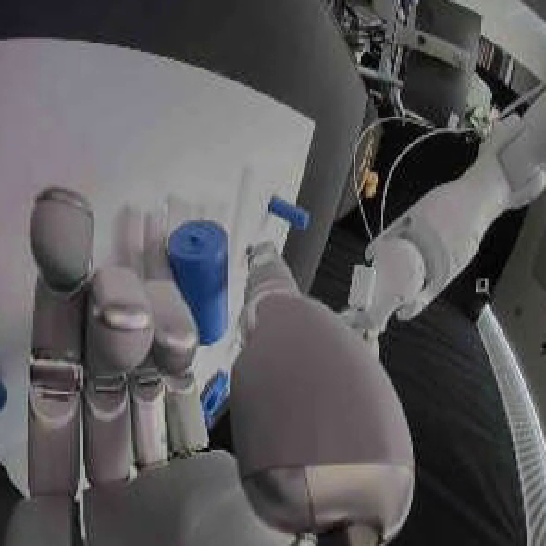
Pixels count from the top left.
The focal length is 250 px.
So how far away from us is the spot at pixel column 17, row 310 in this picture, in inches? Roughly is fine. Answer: about 3 in
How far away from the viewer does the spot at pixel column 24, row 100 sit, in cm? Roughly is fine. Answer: about 5 cm
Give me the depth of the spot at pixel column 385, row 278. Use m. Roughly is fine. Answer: about 0.35 m
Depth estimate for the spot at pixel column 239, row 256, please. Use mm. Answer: about 255 mm
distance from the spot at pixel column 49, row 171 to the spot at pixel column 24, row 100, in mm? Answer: about 26 mm
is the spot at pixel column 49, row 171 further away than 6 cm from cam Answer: yes
